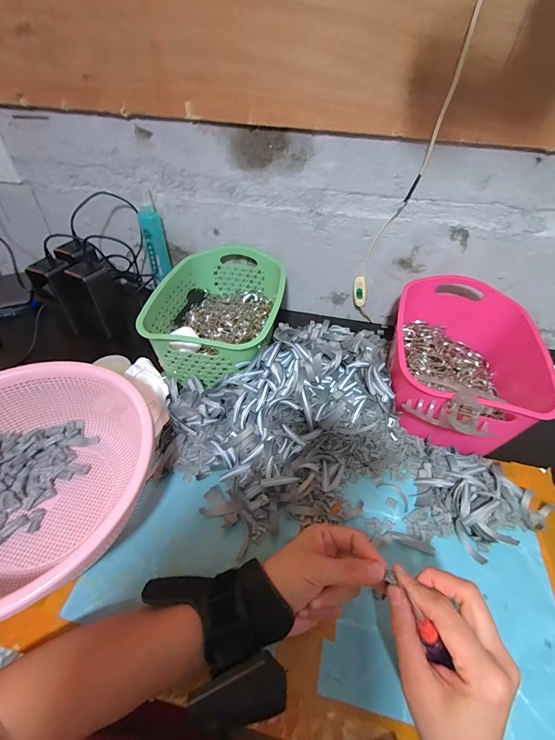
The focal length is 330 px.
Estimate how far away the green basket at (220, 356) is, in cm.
57.6
